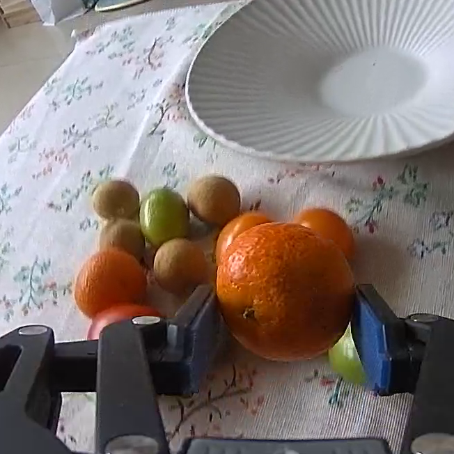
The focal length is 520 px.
Tap the green fruit at (162, 207) on its side nearest the tangerine at (282, 280). Does it scoot left or right as the camera sees it?
Answer:
left
Which arrow key, right or left, moves a cursor on this image from the tangerine at (282, 280) toward the green fruit at (162, 207)?
Answer:
left
